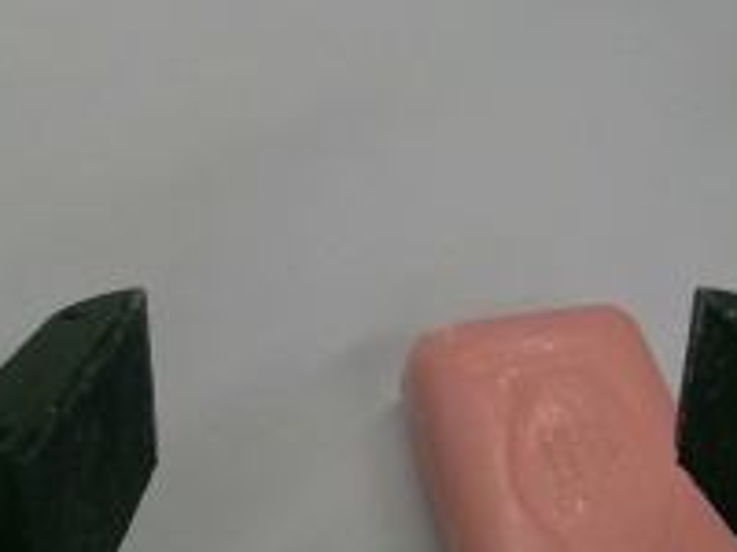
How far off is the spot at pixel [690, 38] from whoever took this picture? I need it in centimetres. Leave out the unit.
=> 28.9
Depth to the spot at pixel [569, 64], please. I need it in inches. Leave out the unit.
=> 10.7
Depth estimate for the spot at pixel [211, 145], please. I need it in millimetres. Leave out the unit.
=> 234
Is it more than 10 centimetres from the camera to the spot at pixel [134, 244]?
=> yes
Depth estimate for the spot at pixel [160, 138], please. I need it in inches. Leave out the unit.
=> 9.2
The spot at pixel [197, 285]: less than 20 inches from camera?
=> yes
